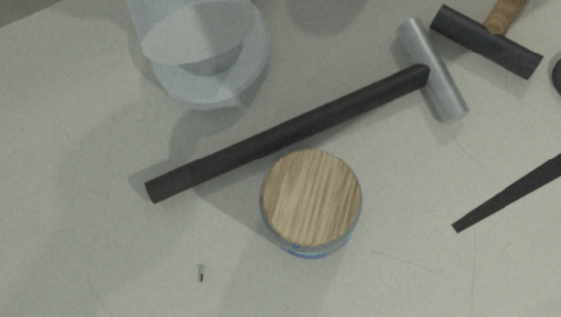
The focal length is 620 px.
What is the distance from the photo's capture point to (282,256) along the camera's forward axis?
61.6cm

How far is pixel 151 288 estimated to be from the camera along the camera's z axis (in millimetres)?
615

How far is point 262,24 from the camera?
639 mm

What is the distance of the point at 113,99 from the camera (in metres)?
0.667

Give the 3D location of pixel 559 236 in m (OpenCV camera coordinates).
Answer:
(0.264, 0.074, 0.606)

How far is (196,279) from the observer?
0.615m

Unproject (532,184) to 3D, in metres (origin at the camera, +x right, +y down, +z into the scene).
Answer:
(0.118, 0.013, 0.299)

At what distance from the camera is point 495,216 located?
2.012 feet

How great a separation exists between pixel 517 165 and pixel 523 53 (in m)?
0.109

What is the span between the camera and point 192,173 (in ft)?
2.018

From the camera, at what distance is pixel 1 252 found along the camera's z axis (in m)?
0.634

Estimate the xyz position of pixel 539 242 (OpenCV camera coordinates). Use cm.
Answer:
(24.6, 8.0, 60.5)

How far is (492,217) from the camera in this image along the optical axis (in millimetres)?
613

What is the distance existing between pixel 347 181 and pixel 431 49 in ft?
0.641
